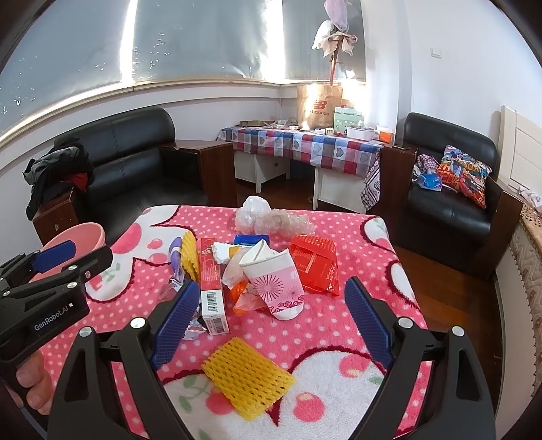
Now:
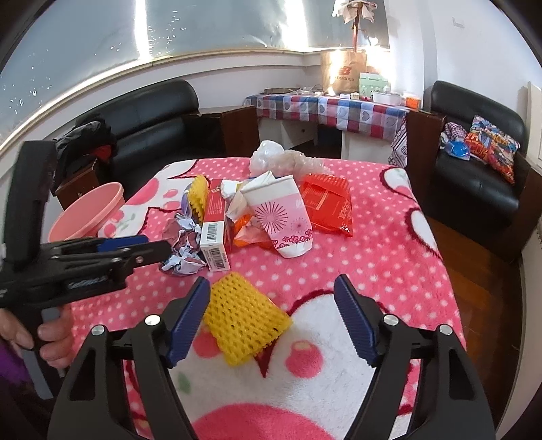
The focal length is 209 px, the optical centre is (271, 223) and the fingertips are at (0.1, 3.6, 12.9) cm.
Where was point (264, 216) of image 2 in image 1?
[261, 286]
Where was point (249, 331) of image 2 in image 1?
[259, 391]
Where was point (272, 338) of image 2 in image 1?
[280, 395]
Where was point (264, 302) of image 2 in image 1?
[268, 364]
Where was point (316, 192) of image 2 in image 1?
[304, 254]
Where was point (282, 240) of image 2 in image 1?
[277, 306]
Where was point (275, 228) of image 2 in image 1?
[272, 297]
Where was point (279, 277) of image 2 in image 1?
[276, 338]
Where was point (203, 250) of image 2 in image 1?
[205, 320]
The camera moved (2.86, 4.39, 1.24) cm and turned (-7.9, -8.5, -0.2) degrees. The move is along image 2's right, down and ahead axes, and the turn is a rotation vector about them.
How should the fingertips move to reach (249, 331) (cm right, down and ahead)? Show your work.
In image 1: (259, 391)
Lens distortion: large, but it mostly cancels out here
Without the rotation = (259, 391) rotated by (7.9, 8.5, 0.2) degrees = (289, 348)
Shift in x = 289 - 249 = 40 px
Pixels from centre = 289 - 271 = 18 px
Depth = (focal length × move right - pixels from centre × move ahead) / shift = (209 × 2.86 - 18 × 1.24) / 40 = (597.74 - 22.32) / 40 = 575.42 / 40 = 14.4 cm
Right of the camera ≈ -1.7 cm
Down from the camera ≈ 8.3 cm
Offset = (right, down, depth) - fingertips = (-1.7, 8.3, 14.4) - (0.1, 3.6, 12.9) = (-1.8, 4.7, 1.5) cm
Between the fingers? no
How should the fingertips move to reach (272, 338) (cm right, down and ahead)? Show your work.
In image 1: (280, 395)
Lens distortion: large, but it mostly cancels out here
Without the rotation = (280, 395) rotated by (7.9, 8.5, 0.2) degrees = (309, 354)
Shift in x = 309 - 272 = 37 px
Pixels from centre = 309 - 271 = 38 px
Depth = (focal length × move right - pixels from centre × move ahead) / shift = (209 × 2.86 - 38 × 1.24) / 37 = (597.74 - 47.12) / 37 = 550.62 / 37 = 14.9 cm
Right of the camera ≈ 0.1 cm
Down from the camera ≈ 9.2 cm
Offset = (right, down, depth) - fingertips = (0.1, 9.2, 14.9) - (0.1, 3.6, 12.9) = (0.0, 5.6, 2.0) cm
Between the fingers? no
